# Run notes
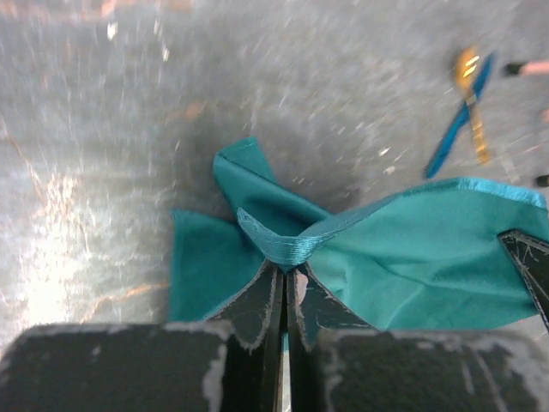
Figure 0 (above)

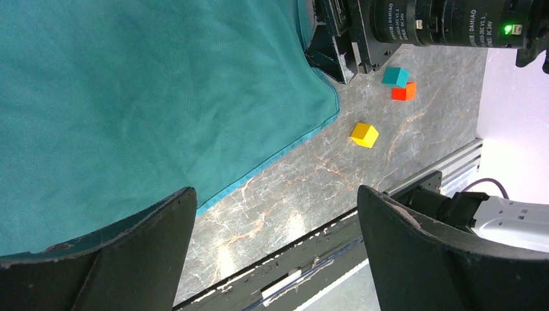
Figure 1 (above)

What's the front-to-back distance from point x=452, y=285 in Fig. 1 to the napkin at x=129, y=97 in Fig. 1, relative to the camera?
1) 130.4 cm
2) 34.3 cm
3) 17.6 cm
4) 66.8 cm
3)

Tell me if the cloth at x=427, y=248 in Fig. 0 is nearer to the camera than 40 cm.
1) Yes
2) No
1)

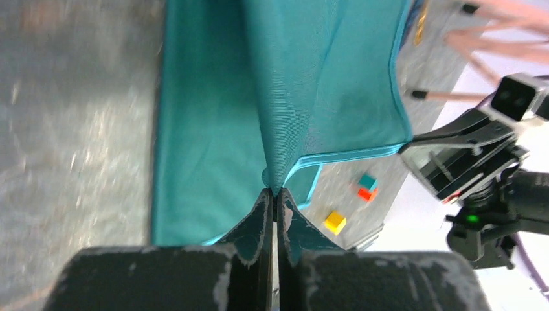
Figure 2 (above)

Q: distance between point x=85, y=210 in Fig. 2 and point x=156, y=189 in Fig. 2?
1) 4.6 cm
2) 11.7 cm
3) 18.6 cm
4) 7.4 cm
1)

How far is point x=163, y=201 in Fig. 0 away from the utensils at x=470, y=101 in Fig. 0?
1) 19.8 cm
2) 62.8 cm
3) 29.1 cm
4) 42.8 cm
4)

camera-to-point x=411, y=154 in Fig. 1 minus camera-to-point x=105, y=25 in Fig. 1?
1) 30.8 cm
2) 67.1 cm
1)

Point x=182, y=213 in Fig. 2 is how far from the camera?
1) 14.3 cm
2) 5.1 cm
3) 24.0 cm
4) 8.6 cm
3)

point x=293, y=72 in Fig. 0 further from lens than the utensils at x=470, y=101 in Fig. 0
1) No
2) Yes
1)

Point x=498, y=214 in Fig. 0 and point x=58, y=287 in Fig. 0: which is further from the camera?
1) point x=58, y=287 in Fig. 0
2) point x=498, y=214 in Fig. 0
1)

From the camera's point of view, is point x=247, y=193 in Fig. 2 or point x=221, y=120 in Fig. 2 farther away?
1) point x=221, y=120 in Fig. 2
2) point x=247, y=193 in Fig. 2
2)

